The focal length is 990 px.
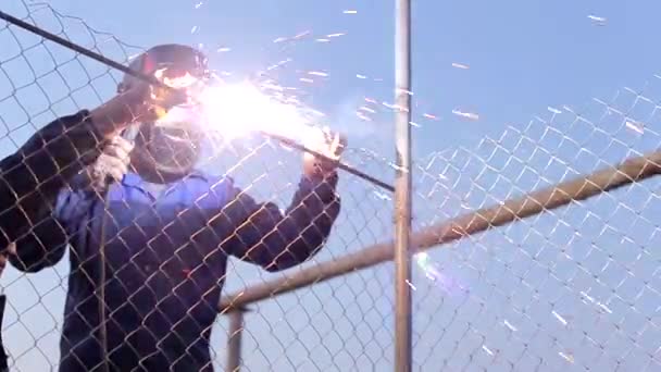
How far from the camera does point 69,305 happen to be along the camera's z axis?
2371 mm

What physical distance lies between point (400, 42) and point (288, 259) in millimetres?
665

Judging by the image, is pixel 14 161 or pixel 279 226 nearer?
pixel 14 161

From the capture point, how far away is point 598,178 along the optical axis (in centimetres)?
264

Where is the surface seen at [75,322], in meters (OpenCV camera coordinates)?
(-0.61, 0.32, 2.36)

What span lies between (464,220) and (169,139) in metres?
0.83

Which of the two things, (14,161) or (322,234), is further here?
(322,234)

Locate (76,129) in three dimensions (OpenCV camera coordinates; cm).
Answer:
(-58, -13, 226)

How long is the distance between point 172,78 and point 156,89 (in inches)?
5.9

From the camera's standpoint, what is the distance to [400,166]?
2.64 metres

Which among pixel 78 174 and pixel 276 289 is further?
pixel 276 289

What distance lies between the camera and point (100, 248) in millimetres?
2350

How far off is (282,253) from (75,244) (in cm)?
56

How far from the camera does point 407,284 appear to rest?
2514mm

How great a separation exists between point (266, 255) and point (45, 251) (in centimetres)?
63

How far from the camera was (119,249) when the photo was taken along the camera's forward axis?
2443mm

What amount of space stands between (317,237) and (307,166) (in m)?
0.19

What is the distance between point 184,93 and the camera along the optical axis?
2.32 meters

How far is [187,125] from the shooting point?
2496 mm

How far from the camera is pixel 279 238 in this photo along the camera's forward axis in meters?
2.69

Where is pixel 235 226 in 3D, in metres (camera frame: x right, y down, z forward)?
(-0.25, 0.11, 2.66)
